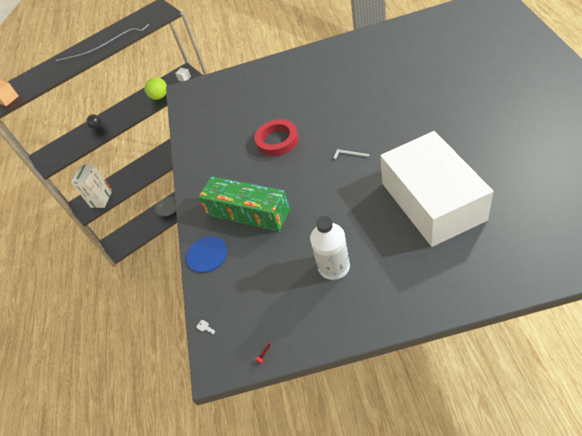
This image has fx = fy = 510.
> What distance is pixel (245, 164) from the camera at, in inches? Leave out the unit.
50.8
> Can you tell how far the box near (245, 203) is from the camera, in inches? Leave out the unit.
44.0
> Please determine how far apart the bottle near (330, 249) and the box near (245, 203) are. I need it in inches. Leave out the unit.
10.0
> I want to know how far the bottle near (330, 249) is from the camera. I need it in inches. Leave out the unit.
37.6
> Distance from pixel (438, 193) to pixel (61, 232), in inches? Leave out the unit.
78.3
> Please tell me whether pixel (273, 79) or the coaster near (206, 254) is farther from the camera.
pixel (273, 79)
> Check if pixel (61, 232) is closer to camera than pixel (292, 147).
No
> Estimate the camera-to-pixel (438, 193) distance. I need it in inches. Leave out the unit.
39.5
